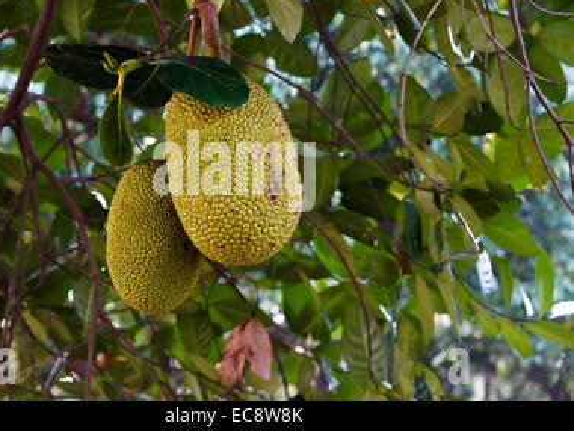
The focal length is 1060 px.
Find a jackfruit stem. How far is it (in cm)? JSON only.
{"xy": [204, 15], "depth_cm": 189.2}
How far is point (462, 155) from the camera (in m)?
2.50
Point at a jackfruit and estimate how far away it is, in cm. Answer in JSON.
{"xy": [221, 183], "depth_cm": 174.1}
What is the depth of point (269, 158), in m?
1.76
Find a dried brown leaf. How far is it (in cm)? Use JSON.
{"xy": [259, 348], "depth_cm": 222.3}
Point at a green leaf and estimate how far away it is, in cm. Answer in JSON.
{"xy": [100, 77], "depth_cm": 178.4}
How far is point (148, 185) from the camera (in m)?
1.95
